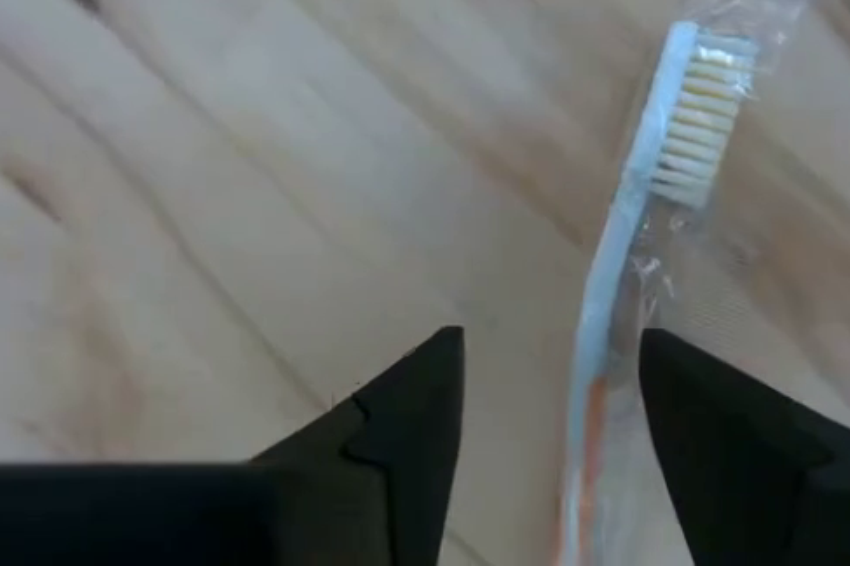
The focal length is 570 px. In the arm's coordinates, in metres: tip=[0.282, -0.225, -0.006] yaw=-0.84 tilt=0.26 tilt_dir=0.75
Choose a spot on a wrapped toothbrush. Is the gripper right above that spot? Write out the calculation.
Wrapped toothbrush: pixel (637, 236)
Going straight down, the gripper lands at: (551, 342)
Offset right in the image ~ 0.017 m
Offset up in the image ~ 0.021 m
Image right, in the arm's axes = (cos(yaw), sin(yaw)) = (cos(-0.84), sin(-0.84)) = (0.667, -0.745)
Image up, in the arm's axes = (-sin(yaw), cos(yaw)) = (0.745, 0.667)
Move = offset right * image right + offset up * image up = 0.017 * (0.667, -0.745) + 0.021 * (0.745, 0.667) = (0.027, 0.001) m
Target = tip + move = (0.282, -0.225) + (0.027, 0.001) = (0.309, -0.224) m
Distance to move = sqrt(0.027**2 + 0.001**2) = 0.027 m
Lined up (within 0.02 m)? 0.027 >= 0.02, so no
